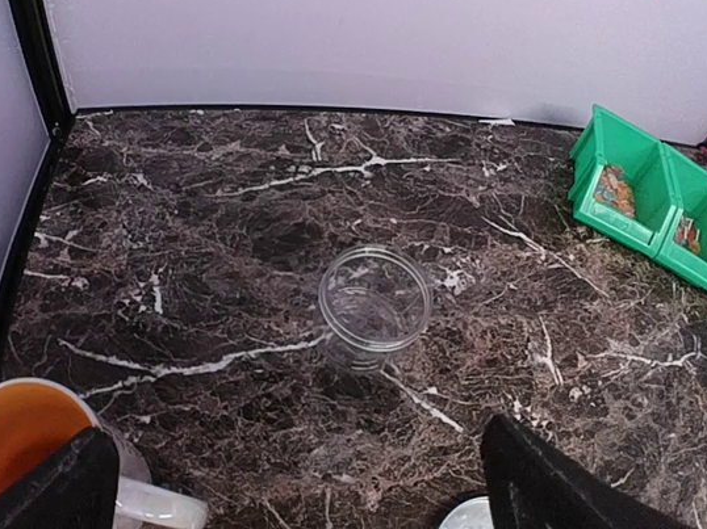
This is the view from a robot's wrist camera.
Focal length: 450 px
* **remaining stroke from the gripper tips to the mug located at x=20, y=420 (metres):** 0.08
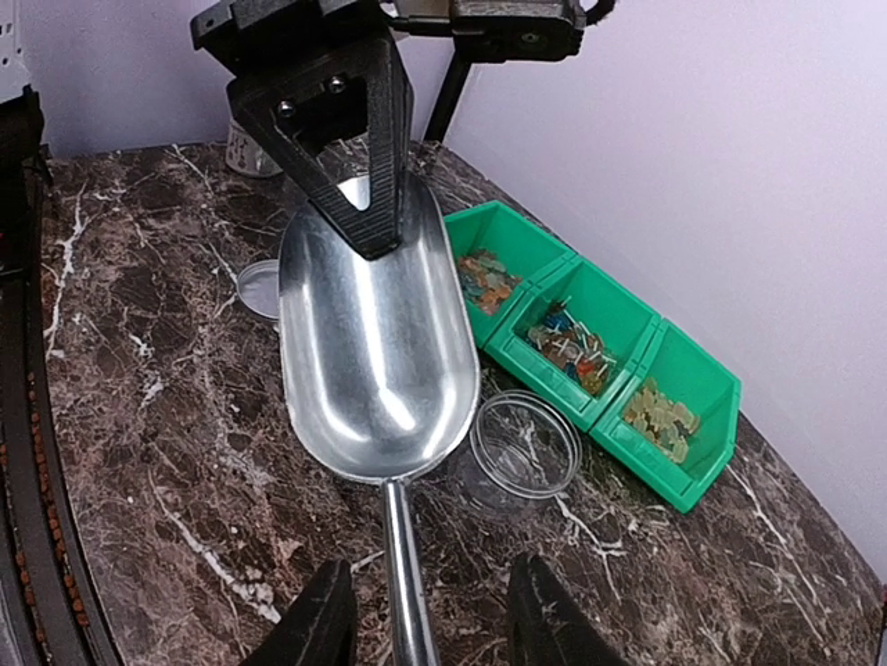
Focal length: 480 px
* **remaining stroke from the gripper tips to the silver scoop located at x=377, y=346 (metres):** 0.08
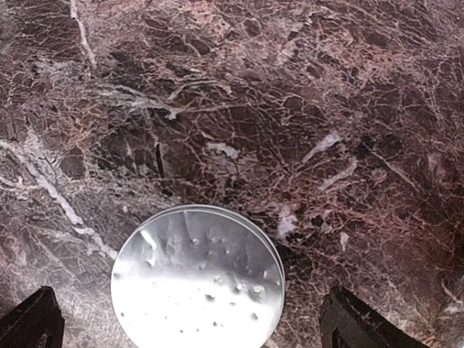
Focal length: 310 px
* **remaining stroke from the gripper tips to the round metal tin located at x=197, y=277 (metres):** 0.03
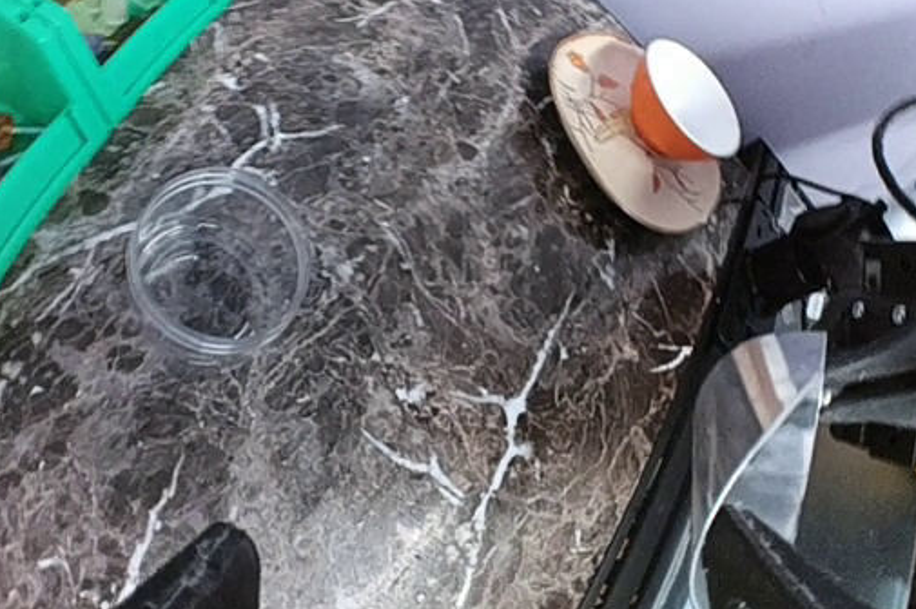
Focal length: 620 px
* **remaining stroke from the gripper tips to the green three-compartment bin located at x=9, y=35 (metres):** 0.18
